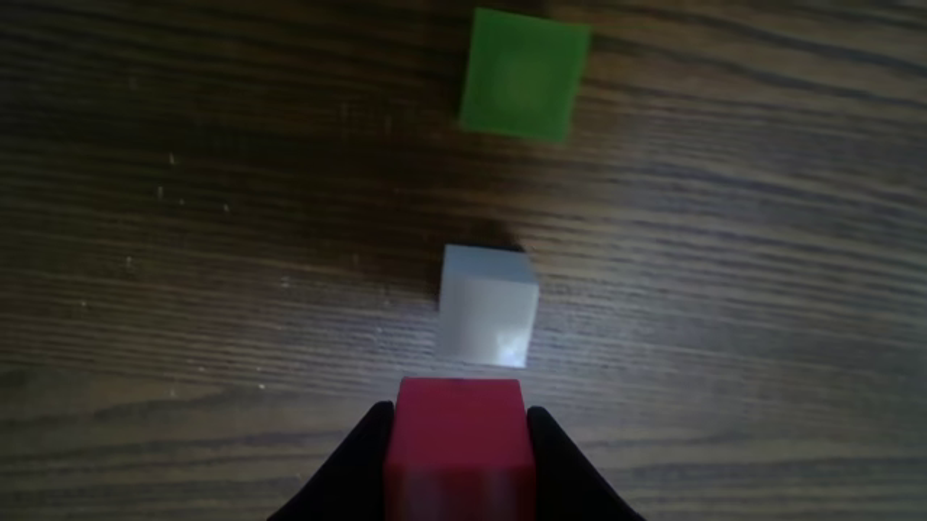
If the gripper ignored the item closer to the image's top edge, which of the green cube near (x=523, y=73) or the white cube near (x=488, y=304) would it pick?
the white cube
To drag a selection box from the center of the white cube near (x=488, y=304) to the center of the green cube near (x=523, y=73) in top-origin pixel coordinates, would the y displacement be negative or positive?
negative
